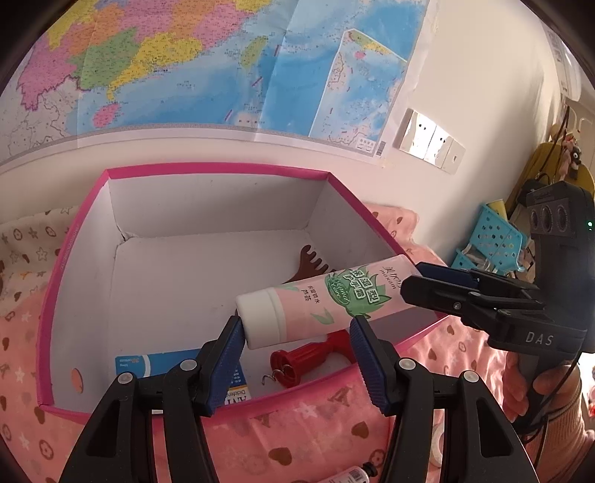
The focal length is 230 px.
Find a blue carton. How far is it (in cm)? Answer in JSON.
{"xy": [149, 366], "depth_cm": 13.5}
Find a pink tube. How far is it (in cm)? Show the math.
Pixel: (327, 301)
Opposite edges: (324, 274), (338, 330)
Size in the image = sqrt((338 - 324)^2 + (330 - 274)^2) = 58 px
Actual size: about 3.6 cm
Distance = focal length * actual size / size in the image = 230 * 3.6 / 58 = 14.3 cm
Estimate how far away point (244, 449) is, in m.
0.134
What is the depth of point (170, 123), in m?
0.204
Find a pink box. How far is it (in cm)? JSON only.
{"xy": [223, 169], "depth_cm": 24.1}
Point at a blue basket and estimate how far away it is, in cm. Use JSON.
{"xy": [487, 238], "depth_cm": 63.3}
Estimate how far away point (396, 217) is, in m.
0.441
